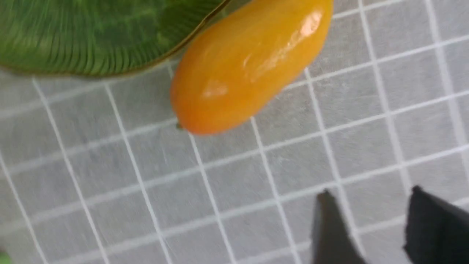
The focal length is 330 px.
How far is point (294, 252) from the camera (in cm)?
25.7
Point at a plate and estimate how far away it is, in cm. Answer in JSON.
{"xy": [91, 44], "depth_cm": 23.8}
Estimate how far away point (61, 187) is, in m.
0.261
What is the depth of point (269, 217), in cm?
25.5
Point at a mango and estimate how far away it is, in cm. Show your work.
Position in the image: (249, 66)
Endpoints: (220, 20), (281, 90)
Span in the image = √((281 - 220)² + (90 - 20)²) = 93 px
True span ≈ 5.4 cm
Distance = focal length × true span / span in the image = 330 × 5.4 / 93 = 19.2 cm
